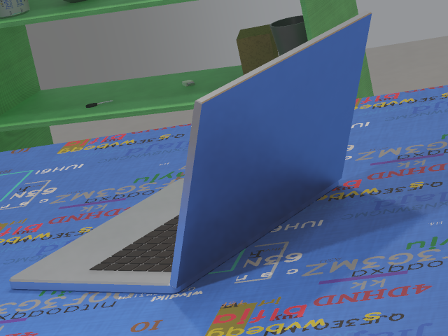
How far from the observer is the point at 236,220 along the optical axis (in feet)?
5.764

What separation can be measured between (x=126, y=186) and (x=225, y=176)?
1.473 feet

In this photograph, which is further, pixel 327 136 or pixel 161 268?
pixel 327 136

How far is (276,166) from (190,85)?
5.206 ft

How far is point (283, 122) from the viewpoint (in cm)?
176.7

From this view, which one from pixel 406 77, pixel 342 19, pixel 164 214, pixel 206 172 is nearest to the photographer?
pixel 206 172

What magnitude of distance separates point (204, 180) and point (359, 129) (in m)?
0.536

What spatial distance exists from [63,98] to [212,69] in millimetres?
305

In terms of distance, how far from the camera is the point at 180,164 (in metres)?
2.184

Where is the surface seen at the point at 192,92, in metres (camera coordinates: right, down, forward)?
(-0.059, -0.143, 3.318)

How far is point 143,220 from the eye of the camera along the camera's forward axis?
6.331 feet

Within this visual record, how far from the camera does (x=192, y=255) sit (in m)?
1.700

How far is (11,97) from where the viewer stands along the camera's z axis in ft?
11.562

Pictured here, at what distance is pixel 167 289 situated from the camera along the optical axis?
5.588 ft

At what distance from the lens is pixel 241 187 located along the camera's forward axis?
1738 millimetres

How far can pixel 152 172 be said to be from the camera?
7.124ft

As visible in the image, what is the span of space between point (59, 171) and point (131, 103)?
1063 mm

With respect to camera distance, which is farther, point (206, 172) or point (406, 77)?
point (406, 77)

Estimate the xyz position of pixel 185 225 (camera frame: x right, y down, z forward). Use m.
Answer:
(-0.037, 0.055, 1.665)

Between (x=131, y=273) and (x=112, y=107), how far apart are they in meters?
1.596

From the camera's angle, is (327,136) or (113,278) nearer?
(113,278)

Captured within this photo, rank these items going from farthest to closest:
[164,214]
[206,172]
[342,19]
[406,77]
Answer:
[406,77], [342,19], [164,214], [206,172]

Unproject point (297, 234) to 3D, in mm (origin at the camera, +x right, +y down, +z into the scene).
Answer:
(76, 69, 1806)
